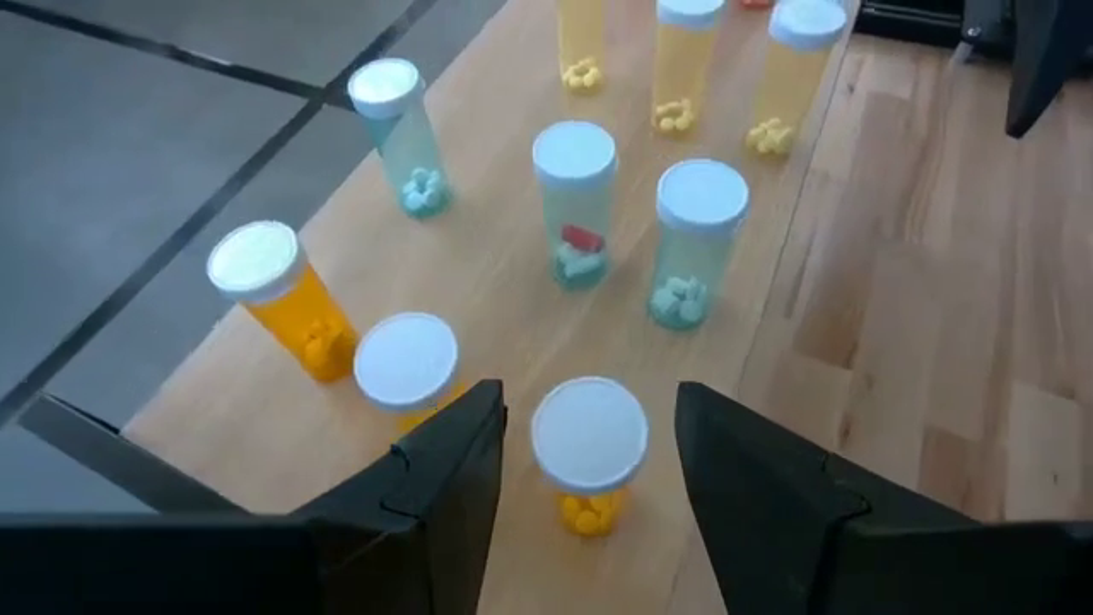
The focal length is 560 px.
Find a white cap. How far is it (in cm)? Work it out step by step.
Pixel: (590, 424)
Edge pixels: (531, 436), (648, 436)
Size in pixels = 648 − 531 = 117 px
Physical size ≈ 2.6 cm
Depth = focal length × physical size / size in pixels = 560 × 2.6 / 117 = 12.4 cm
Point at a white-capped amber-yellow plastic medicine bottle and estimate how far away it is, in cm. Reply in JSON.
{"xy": [806, 28], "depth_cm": 20.3}
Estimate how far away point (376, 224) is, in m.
0.25
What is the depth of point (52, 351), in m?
1.45
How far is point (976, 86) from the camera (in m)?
0.48
